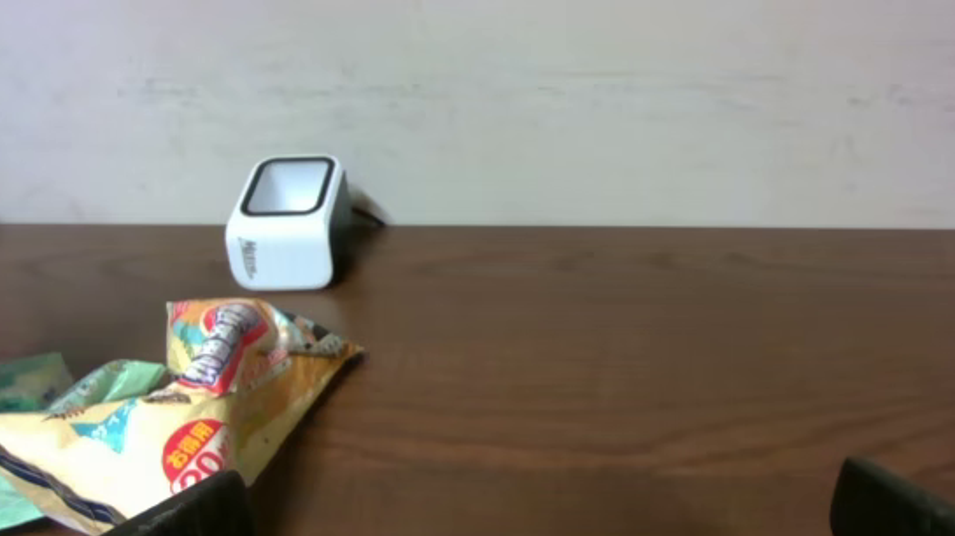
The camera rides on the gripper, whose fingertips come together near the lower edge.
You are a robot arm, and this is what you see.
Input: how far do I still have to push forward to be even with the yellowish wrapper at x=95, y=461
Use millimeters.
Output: 108
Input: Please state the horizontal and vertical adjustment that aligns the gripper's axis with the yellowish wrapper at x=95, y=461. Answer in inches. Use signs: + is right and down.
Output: -6.9, 3.0
